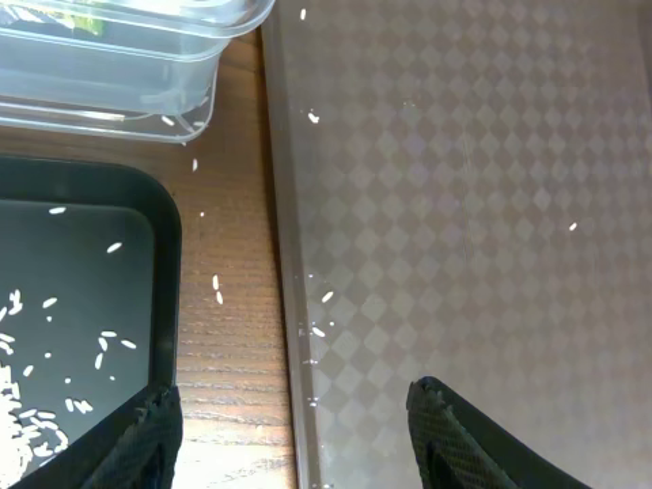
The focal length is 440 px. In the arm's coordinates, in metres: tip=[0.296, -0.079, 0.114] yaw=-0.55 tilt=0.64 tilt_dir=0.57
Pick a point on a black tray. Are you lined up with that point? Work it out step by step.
Black tray: pixel (41, 257)
Going straight down, the gripper lands at: (208, 342)
Offset right in the picture ≈ -0.074 m
Offset up in the picture ≈ 0.039 m
Picture right, in the arm's axes = (cos(yaw), sin(yaw)) = (cos(-0.55), sin(-0.55)) = (0.853, -0.523)
Picture up, in the arm's axes = (-sin(yaw), cos(yaw)) = (0.523, 0.853)
Move = offset right * picture right + offset up * picture up = -0.074 * (0.853, -0.523) + 0.039 * (0.523, 0.853) = (-0.043, 0.072) m
Target = tip + move = (0.296, -0.079) + (-0.043, 0.072) = (0.253, -0.007) m
Length of the move = sqrt((-0.043)^2 + 0.072^2) = 0.084 m
Lined up (within 0.02 m)? 0.084 >= 0.02, so no
